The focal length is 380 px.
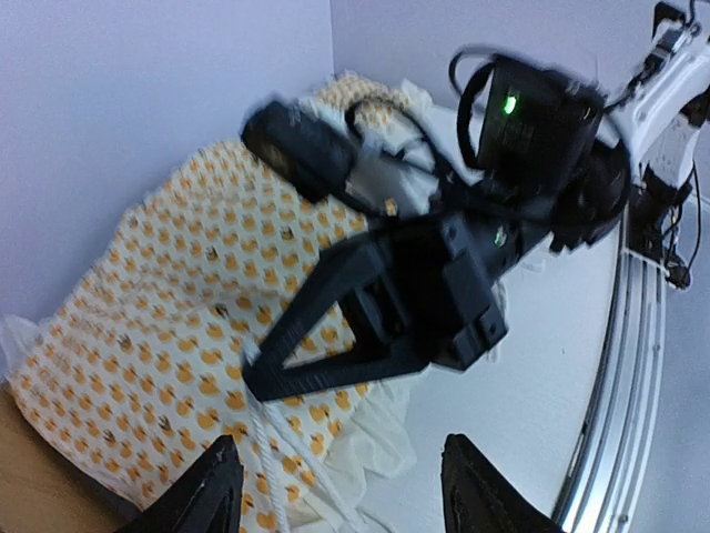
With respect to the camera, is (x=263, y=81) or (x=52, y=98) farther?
(x=263, y=81)

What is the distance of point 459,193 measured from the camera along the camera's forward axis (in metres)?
0.186

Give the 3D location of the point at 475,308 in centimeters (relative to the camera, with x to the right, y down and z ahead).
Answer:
(5.4, 2.0, 15.0)

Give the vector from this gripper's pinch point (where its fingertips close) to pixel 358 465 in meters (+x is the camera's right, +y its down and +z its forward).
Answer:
(0.016, 0.165, 0.268)

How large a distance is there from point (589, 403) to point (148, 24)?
2.686 feet

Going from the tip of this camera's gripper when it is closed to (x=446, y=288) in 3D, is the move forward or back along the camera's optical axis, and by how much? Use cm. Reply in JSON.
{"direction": "forward", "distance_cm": 5.5}

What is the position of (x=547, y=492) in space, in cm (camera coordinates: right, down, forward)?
(22.3, 25.5, 32.0)

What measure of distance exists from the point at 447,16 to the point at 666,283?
67.5 centimetres

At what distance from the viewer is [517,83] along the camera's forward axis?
150 mm

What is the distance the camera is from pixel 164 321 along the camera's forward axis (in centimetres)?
29.0

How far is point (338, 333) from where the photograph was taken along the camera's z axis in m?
0.327

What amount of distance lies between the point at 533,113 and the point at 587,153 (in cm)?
4.4

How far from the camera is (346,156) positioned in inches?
6.45

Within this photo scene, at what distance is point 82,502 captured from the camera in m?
0.225

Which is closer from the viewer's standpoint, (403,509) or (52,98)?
(403,509)

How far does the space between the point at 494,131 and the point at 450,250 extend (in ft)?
0.250

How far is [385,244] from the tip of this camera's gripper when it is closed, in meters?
0.092

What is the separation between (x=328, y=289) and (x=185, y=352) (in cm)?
17.0

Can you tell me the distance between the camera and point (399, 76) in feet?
2.811

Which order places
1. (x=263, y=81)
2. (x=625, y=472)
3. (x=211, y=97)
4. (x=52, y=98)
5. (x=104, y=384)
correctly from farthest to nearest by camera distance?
(x=263, y=81)
(x=211, y=97)
(x=52, y=98)
(x=625, y=472)
(x=104, y=384)

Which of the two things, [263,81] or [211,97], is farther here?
[263,81]

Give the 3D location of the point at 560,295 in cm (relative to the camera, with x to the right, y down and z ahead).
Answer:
(30.9, 5.1, 47.9)

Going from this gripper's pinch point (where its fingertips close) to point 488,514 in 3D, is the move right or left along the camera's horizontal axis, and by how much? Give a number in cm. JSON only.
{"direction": "right", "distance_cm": 2.9}

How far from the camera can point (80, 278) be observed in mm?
536

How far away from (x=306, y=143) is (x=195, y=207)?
0.267 meters

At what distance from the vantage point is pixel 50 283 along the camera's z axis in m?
0.485

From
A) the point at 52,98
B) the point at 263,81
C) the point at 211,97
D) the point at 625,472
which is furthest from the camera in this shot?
the point at 263,81
